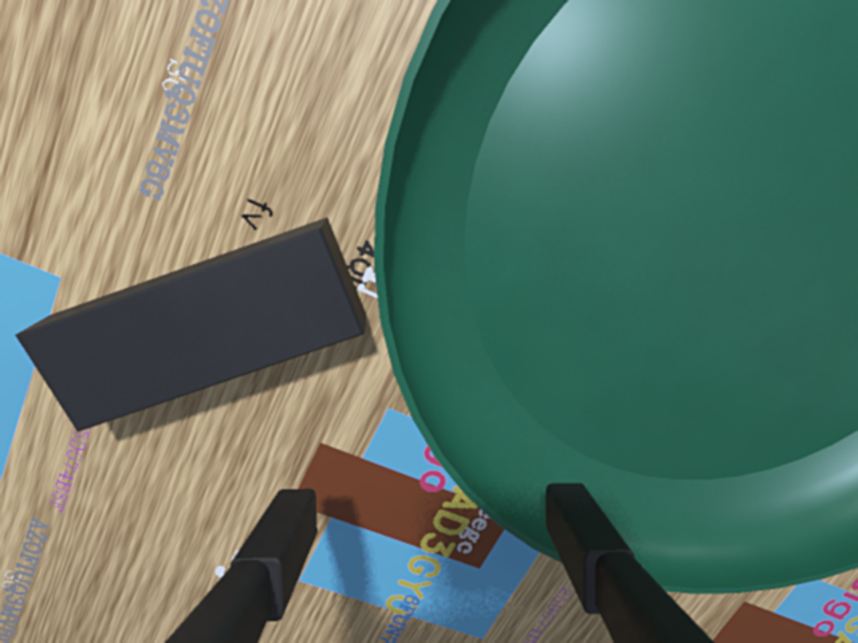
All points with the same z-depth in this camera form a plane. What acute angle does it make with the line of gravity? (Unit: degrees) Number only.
70
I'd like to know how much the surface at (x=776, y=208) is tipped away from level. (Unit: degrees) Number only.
0
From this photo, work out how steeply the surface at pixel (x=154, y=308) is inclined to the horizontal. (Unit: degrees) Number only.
0
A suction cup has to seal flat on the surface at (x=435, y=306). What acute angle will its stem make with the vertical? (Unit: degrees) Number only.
31
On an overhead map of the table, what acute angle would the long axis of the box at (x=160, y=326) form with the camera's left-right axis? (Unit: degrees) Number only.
19
